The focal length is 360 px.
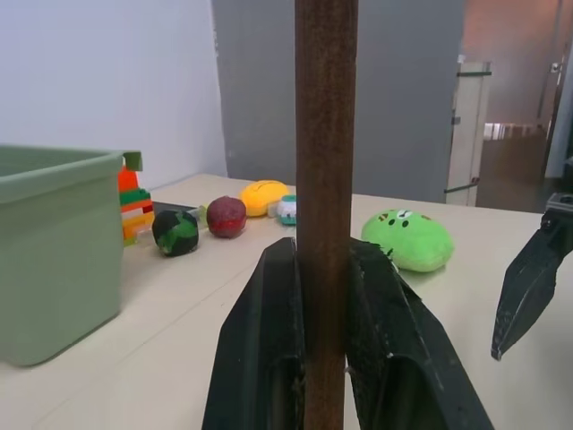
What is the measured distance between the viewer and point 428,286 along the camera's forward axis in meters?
0.35

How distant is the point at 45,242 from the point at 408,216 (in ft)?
1.07

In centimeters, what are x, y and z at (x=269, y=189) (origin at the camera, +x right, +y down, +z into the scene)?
(-2.6, -4.2, 54.8)

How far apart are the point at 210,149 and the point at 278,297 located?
0.83m

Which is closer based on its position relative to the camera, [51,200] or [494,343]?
[494,343]

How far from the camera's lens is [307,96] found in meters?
0.07

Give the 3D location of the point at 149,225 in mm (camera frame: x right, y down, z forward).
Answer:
(-184, 12, 475)

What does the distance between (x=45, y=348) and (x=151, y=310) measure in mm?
89

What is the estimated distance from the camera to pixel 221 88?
2.811 ft

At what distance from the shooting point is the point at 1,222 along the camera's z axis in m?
0.22

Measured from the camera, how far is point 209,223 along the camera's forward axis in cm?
47.0

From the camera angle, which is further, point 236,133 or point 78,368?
point 236,133

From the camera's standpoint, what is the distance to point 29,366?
10.67 inches

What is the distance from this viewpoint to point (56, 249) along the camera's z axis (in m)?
0.25

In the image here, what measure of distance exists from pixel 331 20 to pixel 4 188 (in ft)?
0.76

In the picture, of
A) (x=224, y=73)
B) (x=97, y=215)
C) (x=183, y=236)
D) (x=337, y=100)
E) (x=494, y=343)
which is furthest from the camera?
(x=224, y=73)

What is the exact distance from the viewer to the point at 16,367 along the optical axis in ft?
0.89

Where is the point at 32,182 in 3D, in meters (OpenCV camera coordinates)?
(-0.162, -0.022, 0.223)

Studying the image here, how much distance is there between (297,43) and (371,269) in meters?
0.05

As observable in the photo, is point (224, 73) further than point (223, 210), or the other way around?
point (224, 73)

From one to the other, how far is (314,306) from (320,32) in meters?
0.06

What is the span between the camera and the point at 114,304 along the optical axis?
0.32m

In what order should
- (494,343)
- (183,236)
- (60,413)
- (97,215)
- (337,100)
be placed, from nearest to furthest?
(337,100) → (494,343) → (60,413) → (97,215) → (183,236)
